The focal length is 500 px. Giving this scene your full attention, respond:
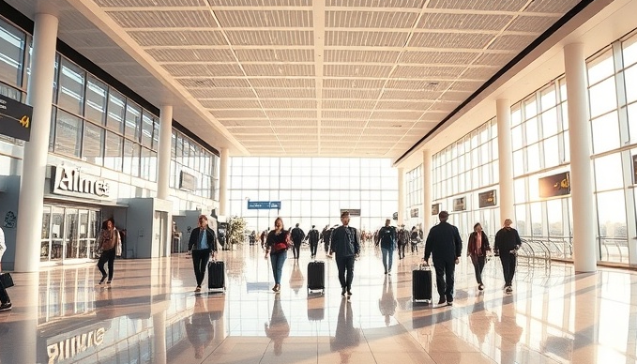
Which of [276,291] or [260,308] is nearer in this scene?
[260,308]

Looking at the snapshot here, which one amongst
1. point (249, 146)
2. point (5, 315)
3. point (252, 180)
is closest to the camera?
point (5, 315)

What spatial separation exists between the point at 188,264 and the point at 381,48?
38.2 ft

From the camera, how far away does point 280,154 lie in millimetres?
43848

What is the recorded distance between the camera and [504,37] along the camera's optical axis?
16.7m

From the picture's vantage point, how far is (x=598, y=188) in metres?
18.3

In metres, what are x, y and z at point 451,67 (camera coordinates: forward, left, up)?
(19.76, -5.32, 4.58)

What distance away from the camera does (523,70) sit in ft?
61.0

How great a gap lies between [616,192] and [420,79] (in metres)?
8.81

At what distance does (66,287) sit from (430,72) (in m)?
15.1

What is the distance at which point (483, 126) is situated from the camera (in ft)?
98.9

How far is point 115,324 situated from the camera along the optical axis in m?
7.07

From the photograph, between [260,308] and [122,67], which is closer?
[260,308]

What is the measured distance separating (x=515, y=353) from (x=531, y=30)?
45.6 feet

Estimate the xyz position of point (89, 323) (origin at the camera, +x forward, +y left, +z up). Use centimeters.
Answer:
(718, 316, -196)

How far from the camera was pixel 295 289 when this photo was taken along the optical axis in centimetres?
1140

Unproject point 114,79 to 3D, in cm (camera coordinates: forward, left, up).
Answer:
(2355, 926, 469)

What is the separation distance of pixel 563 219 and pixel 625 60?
23.8 feet

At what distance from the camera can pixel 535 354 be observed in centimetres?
510

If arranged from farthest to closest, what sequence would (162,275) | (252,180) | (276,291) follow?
(252,180) > (162,275) > (276,291)

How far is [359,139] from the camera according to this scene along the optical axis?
3607 cm

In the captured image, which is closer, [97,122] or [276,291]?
[276,291]

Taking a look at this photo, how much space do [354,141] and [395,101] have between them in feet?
38.7
